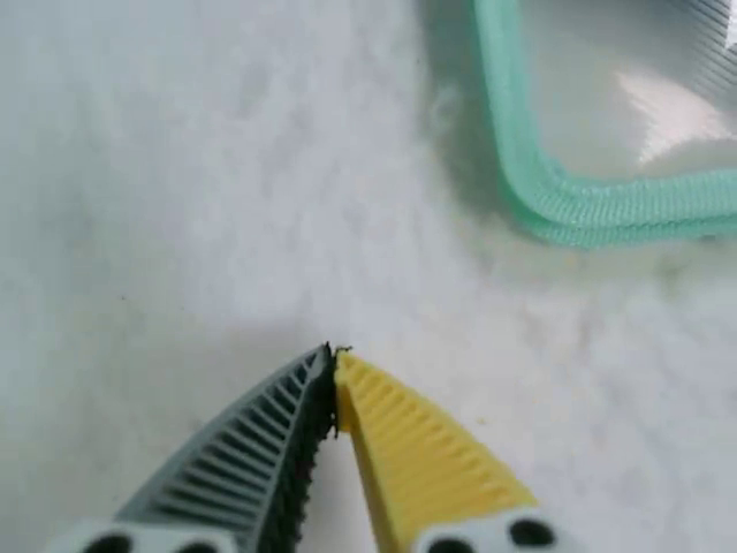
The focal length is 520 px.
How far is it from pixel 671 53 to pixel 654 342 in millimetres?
85

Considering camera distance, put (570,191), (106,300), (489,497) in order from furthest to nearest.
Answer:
(106,300), (570,191), (489,497)

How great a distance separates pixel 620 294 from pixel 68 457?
169mm

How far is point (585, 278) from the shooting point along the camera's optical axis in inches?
5.72

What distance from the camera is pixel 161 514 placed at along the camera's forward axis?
3.26 inches

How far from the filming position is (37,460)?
0.16m

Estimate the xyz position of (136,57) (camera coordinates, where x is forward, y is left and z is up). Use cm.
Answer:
(18.0, 8.1, 7.6)

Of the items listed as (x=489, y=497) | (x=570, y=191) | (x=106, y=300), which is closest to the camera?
(x=489, y=497)

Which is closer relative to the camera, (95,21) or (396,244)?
(396,244)

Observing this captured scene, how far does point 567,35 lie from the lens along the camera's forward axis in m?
0.16

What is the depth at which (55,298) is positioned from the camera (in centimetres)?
16.8

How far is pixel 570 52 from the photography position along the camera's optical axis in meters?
0.16

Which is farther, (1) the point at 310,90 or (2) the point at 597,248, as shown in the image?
(1) the point at 310,90

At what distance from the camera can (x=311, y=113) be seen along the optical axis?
0.17 meters

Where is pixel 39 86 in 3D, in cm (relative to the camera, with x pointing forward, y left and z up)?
(18.3, 11.6, 6.7)

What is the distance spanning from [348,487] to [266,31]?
14.7 cm

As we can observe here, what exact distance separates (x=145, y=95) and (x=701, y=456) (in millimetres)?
199

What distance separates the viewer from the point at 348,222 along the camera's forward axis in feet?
0.52

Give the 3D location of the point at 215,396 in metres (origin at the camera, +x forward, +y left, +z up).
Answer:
(0.155, 0.046, -0.036)

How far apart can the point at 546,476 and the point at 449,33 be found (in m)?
0.13

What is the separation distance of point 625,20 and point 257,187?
12.3 cm

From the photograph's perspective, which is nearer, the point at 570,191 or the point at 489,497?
the point at 489,497

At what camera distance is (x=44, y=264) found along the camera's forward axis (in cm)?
17.1
